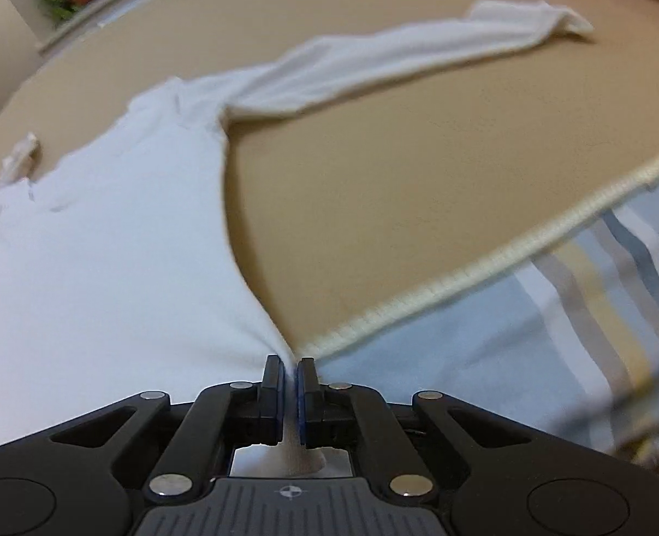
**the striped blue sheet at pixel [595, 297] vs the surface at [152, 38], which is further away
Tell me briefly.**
The surface at [152, 38] is further.

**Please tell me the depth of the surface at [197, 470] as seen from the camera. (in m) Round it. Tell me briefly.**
About 0.06 metres.

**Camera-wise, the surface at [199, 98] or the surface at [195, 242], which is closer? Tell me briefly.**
Pretty sure it's the surface at [195, 242].

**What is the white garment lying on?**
A tan surface

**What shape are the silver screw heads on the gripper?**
Round

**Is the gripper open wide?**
No

